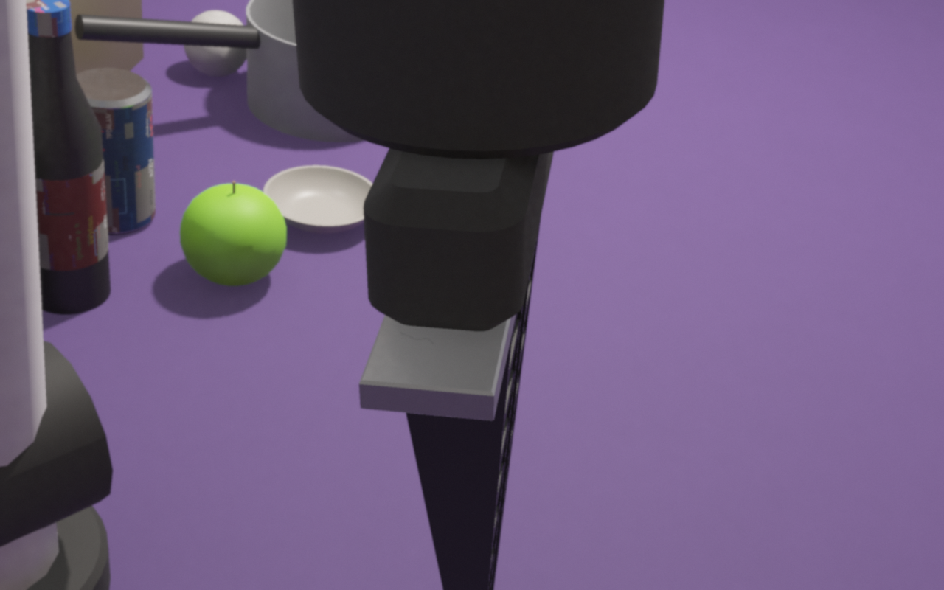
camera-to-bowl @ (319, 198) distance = 1.053 m
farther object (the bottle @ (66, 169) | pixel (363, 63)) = the bottle @ (66, 169)
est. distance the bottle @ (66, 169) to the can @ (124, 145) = 0.118 m
